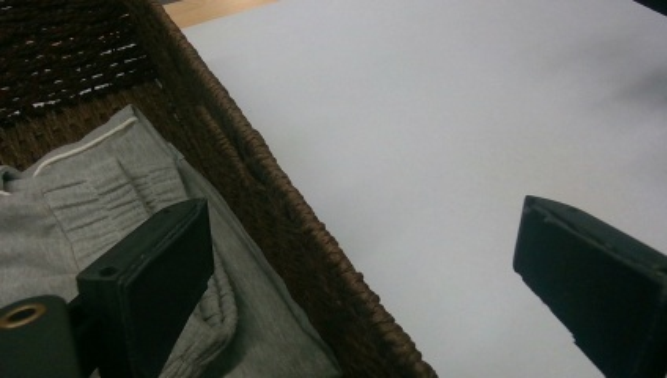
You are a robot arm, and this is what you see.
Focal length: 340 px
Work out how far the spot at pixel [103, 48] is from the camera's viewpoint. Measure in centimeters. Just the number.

28.2

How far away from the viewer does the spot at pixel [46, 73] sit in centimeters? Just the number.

27.0

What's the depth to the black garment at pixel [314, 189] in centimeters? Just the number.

Not found

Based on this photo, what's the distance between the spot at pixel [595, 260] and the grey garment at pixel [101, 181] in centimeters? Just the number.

23.3

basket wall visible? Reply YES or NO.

YES

